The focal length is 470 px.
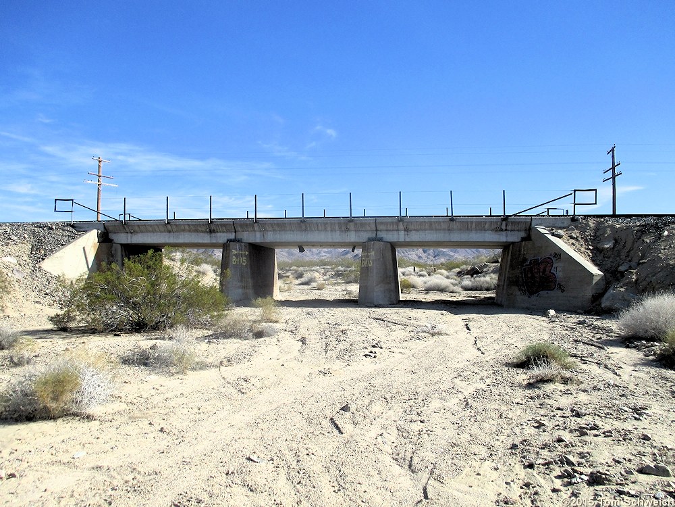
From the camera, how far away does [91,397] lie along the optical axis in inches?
261

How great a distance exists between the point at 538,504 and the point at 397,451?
1.72m

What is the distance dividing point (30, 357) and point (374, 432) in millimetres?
7694

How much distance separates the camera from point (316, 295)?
3591 cm

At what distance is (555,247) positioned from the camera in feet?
75.8

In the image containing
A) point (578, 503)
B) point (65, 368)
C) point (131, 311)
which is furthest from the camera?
point (131, 311)

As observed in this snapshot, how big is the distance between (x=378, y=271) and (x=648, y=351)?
1601 cm

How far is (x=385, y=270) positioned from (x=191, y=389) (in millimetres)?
18954

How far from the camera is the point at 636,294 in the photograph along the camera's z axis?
19.5 metres

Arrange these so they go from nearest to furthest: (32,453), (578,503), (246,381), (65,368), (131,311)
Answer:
(578,503) → (32,453) → (65,368) → (246,381) → (131,311)

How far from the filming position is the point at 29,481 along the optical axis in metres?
4.61

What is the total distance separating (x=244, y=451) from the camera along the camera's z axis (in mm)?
5457

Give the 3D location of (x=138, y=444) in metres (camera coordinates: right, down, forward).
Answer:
(-2.39, 2.29, 5.60)

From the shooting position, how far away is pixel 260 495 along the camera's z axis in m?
4.40

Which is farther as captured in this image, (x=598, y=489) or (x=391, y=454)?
(x=391, y=454)

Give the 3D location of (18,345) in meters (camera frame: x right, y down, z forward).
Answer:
(-7.47, 2.14, 10.93)

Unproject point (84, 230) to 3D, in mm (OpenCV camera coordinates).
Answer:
(-16079, -1434, 29594)

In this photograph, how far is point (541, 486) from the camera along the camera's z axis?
452 cm

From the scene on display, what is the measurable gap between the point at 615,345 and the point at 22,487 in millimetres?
13192

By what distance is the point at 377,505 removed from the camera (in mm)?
4262

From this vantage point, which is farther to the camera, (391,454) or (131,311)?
(131,311)

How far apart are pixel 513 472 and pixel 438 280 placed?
38570 millimetres

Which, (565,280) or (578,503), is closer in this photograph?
(578,503)
